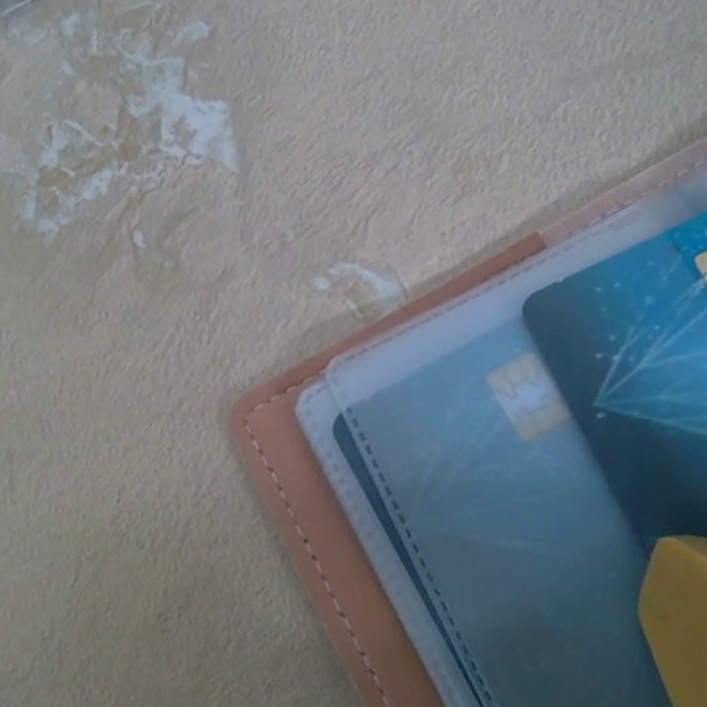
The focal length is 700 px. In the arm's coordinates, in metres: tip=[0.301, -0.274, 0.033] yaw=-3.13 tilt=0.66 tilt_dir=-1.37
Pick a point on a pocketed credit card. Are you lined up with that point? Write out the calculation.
Pocketed credit card: pixel (706, 351)
Going straight down, the gripper lands at: (306, 558)
Gap right in the picture ≈ 0.055 m
Gap up in the picture ≈ 0.030 m
Picture right, in the arm's axes = (cos(yaw), sin(yaw)) = (cos(-3.13), sin(-3.13)) = (-1.000, -0.012)
Picture up, in the arm's axes = (-sin(yaw), cos(yaw)) = (0.012, -1.000)
Move = gap right × picture right + gap up × picture up = 0.055 × (-1.000, -0.012) + 0.030 × (0.012, -1.000) = (-0.055, -0.031) m
Target = tip + move = (0.301, -0.274) + (-0.055, -0.031) = (0.246, -0.305) m
Distance to move = √((-0.055)² + (-0.031)²) = 0.063 m
Lined up (within 0.02 m)? 0.063 ≥ 0.02, so no
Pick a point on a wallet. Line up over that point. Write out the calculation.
Wallet: pixel (410, 670)
Going straight down, the gripper lands at: (306, 558)
Gap right in the picture ≈ 0.016 m
Gap up in the picture ≈ -0.015 m
Picture right, in the arm's axes = (cos(yaw), sin(yaw)) = (cos(-3.13), sin(-3.13)) = (-1.000, -0.012)
Picture up, in the arm's axes = (-sin(yaw), cos(yaw)) = (0.012, -1.000)
Move = gap right × picture right + gap up × picture up = 0.016 × (-1.000, -0.012) + (-0.015) × (0.012, -1.000) = (-0.016, 0.015) m
Target = tip + move = (0.301, -0.274) + (-0.016, 0.015) = (0.285, -0.259) m
Distance to move = √((-0.016)² + 0.015²) = 0.022 m
Lined up already (within 0.02 m)? 0.022 ≥ 0.02, so no
